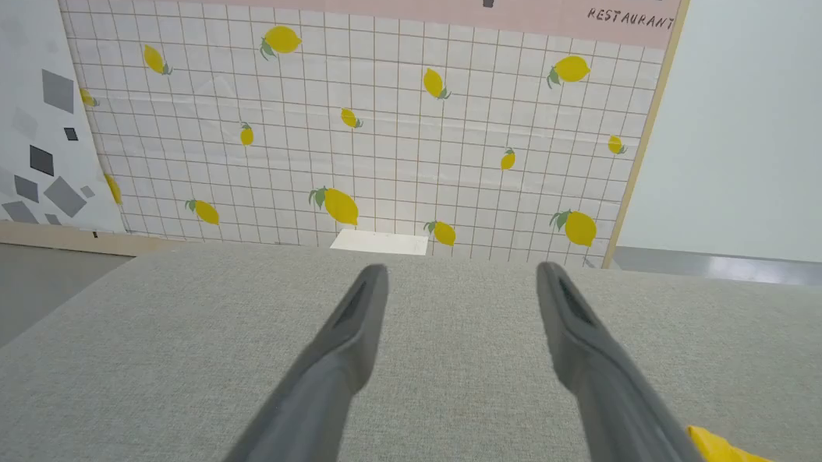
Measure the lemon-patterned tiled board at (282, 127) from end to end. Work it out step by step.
Actual size ≈ 125.1 cm
Endpoints: (89, 114), (636, 151)
Size in pixels = sqrt((636 - 89)^2 + (151 - 114)^2) = 548 px
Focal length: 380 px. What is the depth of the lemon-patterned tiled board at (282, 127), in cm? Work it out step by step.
Distance = focal length * actual size / size in pixels = 380 * 125.1 / 548 = 86.7 cm
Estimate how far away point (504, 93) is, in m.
0.802
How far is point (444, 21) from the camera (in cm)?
74.2
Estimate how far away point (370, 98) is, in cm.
81.1
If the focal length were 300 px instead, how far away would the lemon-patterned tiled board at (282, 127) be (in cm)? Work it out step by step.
Distance = focal length * actual size / size in pixels = 300 * 125.1 / 548 = 68.5 cm
